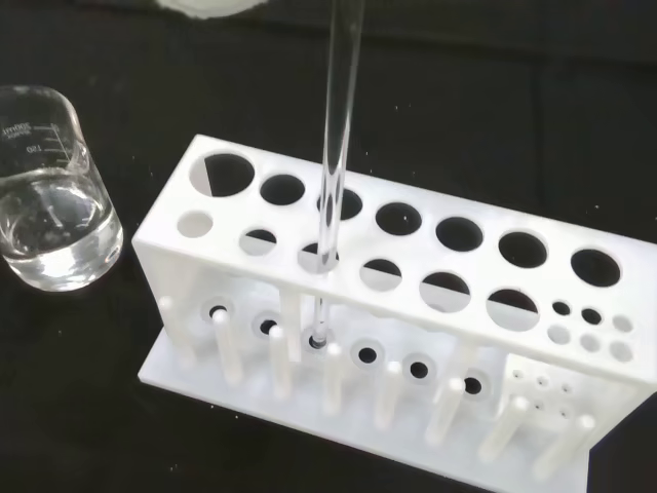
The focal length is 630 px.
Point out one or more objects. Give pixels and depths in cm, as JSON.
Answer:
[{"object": "rod", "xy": [339, 134], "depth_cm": 19.5}]

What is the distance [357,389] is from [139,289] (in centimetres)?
13.9

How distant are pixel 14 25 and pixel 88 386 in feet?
1.061

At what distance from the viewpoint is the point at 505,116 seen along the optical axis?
453mm

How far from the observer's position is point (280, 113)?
1.475 ft

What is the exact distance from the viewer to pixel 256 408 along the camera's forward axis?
32.1 centimetres

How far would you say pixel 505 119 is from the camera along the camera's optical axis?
1.481 feet

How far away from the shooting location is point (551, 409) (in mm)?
314

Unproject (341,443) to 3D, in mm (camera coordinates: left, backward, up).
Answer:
(-5, -315, -98)

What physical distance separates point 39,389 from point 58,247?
0.075 m

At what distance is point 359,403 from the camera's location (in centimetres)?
32.3

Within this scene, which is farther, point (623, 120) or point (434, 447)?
point (623, 120)

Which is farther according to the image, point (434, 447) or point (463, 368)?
point (434, 447)

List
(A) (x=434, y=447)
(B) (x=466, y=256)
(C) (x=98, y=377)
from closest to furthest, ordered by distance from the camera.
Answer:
(B) (x=466, y=256) → (A) (x=434, y=447) → (C) (x=98, y=377)

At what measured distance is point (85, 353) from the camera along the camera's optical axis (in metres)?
0.340

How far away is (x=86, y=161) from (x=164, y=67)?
0.648 ft

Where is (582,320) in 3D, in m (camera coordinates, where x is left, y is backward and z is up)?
(-0.103, -0.260, -0.030)

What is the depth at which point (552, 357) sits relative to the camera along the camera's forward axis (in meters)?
0.252
